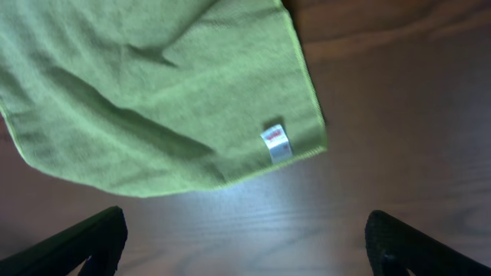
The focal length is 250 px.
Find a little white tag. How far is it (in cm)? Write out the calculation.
Position in the image: (275, 138)
Opposite edges: (270, 128), (284, 160)
Size in the image = √((284 - 270)² + (160 - 128)²) = 35 px
Physical size ≈ 3.5 cm
Distance = focal length · physical size / size in the image = 250 · 3.5 / 35 = 25.0 cm
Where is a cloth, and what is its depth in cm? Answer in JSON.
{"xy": [149, 83], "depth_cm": 23.3}
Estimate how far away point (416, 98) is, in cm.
21.9
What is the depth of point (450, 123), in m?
0.225
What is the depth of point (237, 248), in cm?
30.2
